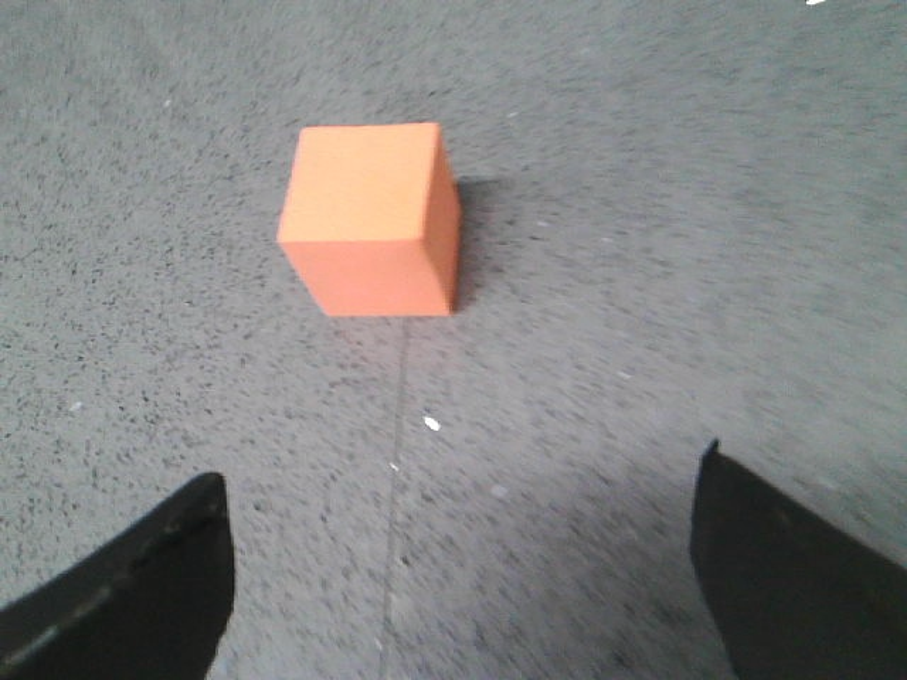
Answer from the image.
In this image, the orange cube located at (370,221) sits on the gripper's left.
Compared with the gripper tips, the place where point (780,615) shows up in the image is lower.
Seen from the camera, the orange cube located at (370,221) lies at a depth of 27.7 cm.
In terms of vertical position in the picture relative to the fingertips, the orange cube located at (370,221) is further up.
